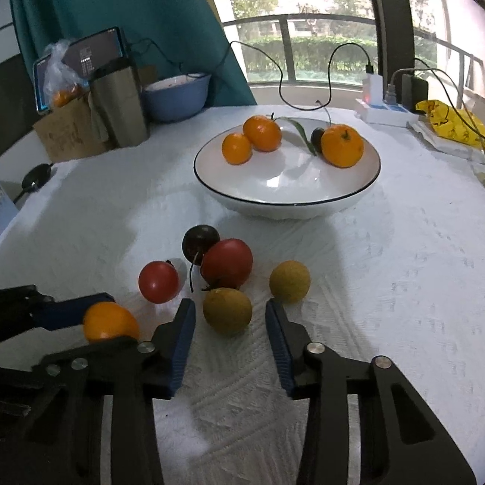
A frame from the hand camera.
[request] Does dragging the red fruit at (159, 277) leftward take it away from the middle of the image?
[reply] yes
[request] Suppose a half-photo thumbnail must include the part of the white cloth at (414, 278). Which half, right or left, should it show?
[reply] right
[request] To put the red fruit at (159, 277) on the opposite side of the yellow-green fruit at (289, 278) in the camera's view, should it be moved right or left?
[reply] right
[request] If you swept your gaze across the photo from one side edge to the other, which edge, right or left, should you start from to reach the white cloth at (414, 278) as late as possible?
[reply] left
